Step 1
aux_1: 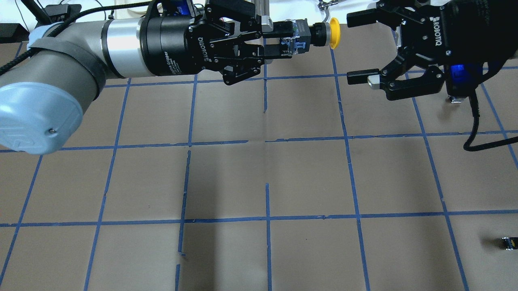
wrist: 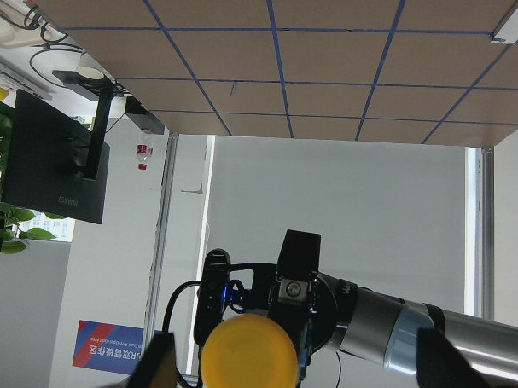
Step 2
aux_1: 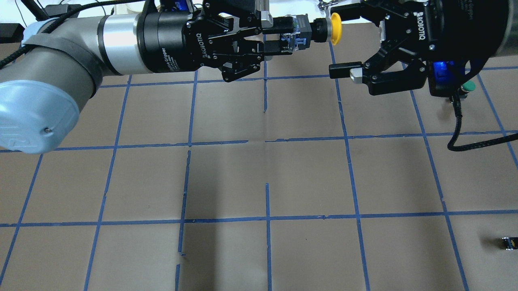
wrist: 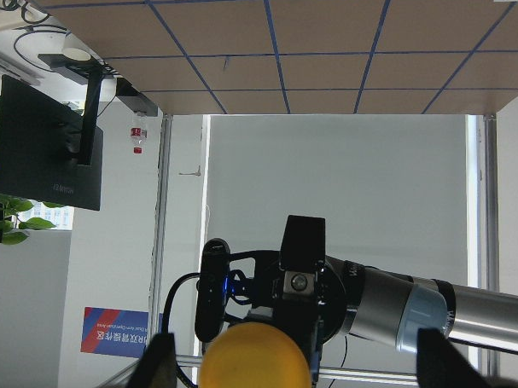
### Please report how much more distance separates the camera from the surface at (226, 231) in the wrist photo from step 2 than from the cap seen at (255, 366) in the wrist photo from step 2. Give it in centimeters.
247 cm

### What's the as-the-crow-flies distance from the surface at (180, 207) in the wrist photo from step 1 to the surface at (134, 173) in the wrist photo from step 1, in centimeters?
40 cm

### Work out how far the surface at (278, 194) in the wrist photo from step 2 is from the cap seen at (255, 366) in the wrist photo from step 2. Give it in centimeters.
245 cm

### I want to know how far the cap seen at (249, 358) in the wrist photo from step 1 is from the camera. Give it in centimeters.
16 cm

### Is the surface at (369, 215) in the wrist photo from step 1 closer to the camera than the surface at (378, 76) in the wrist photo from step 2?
no

